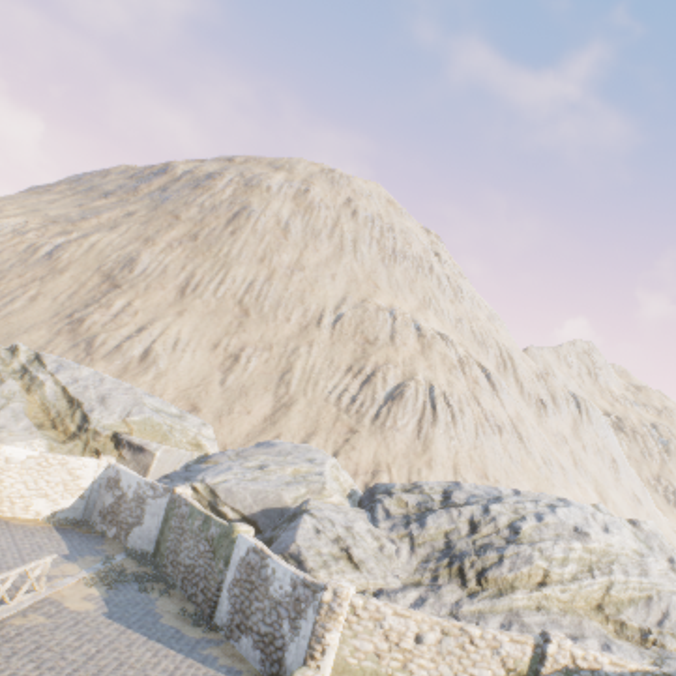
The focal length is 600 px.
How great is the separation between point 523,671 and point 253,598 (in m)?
8.17

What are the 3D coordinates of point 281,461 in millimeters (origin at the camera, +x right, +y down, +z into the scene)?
(-2612, 6233, 29837)

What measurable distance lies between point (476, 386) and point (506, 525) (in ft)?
141

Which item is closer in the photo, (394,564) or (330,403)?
(394,564)

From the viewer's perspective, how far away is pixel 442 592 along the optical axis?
19.5m

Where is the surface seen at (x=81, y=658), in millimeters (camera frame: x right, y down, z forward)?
(-6281, 8055, 15325)

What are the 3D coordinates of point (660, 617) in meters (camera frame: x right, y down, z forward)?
(11.85, 10.32, 19.41)

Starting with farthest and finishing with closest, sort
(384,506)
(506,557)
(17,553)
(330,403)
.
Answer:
(330,403)
(384,506)
(17,553)
(506,557)

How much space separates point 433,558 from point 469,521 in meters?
3.04

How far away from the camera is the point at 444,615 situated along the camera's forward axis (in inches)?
710

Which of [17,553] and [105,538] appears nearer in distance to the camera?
[17,553]

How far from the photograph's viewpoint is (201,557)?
2159 cm

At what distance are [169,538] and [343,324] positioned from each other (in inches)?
1791

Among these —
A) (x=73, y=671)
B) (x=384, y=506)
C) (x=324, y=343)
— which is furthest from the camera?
(x=324, y=343)

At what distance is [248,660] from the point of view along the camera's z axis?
16973mm

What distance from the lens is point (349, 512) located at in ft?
81.5

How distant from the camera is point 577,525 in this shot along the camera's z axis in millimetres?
23588

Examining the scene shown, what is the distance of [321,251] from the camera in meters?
81.6

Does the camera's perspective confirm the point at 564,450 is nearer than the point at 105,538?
No

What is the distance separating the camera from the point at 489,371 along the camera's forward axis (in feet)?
233

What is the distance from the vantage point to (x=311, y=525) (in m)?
22.1

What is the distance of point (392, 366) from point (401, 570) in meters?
41.3

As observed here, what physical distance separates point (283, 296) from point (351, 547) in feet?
168
